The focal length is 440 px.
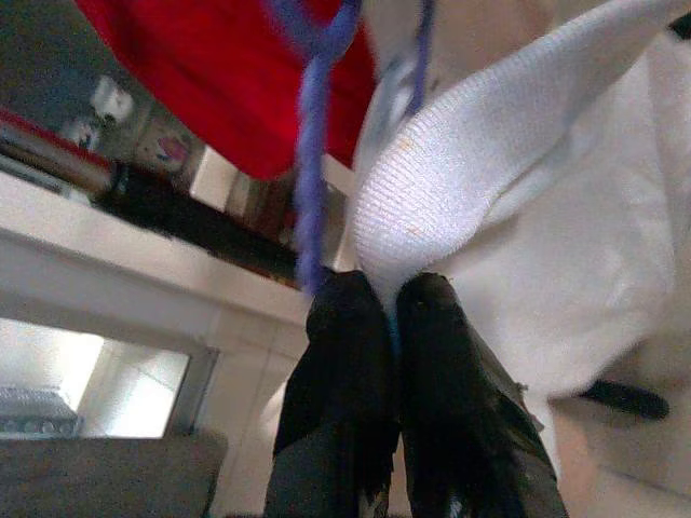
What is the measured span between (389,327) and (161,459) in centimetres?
105.6

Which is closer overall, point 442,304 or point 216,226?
point 442,304

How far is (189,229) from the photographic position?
229 mm

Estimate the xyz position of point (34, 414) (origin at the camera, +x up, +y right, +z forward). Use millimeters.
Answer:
(-360, -728, 989)

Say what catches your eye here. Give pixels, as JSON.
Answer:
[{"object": "hanger", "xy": [313, 140]}]

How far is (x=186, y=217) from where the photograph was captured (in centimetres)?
22.6

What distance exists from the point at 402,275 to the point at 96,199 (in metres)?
0.189

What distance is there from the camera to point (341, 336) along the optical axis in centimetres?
6.7

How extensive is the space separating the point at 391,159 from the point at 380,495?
0.052 meters

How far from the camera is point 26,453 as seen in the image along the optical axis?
806 mm

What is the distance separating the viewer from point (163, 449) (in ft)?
3.108

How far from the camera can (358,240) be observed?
74mm

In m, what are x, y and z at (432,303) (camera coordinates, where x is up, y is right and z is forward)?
(-0.007, 0.013, 0.070)

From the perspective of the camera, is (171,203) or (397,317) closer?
(397,317)

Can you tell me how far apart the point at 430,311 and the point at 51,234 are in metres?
0.656

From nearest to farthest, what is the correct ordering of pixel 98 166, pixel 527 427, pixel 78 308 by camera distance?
pixel 527 427 < pixel 98 166 < pixel 78 308

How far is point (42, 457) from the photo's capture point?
81.6cm

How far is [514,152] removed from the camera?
81 mm
